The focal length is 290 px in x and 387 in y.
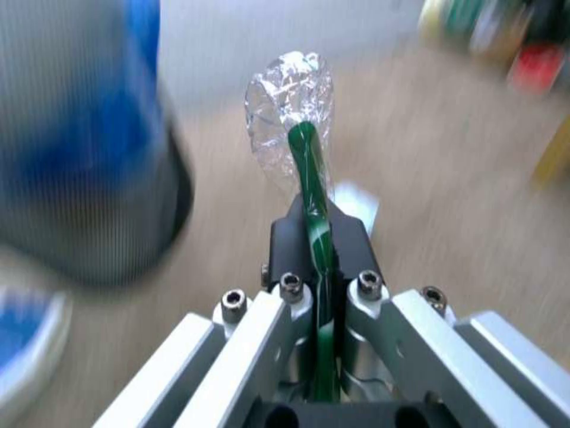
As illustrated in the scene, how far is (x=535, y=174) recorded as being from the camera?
552 mm

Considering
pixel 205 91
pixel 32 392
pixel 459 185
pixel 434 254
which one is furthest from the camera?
pixel 205 91

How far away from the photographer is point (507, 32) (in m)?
0.863

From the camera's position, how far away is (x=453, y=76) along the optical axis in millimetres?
781

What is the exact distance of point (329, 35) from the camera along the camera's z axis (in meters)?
0.946

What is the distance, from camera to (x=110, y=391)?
0.341 metres

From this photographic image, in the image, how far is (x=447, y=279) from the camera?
1.392ft

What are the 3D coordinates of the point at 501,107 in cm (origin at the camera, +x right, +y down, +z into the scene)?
(51.8, -19.3, 68.9)

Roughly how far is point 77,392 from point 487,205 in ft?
2.134

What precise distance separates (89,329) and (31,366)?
0.201ft

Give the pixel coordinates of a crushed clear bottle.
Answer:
[291, 100]

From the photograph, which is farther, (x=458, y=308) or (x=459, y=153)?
(x=459, y=153)

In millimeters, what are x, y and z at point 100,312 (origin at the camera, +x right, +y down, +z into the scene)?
(-258, 101, 398)

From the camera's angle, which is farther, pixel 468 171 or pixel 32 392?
pixel 468 171

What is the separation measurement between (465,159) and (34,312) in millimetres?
740

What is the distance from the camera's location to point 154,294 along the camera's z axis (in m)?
0.411

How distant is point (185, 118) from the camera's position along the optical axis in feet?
2.214

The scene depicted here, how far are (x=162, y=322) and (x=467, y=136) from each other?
0.654 metres
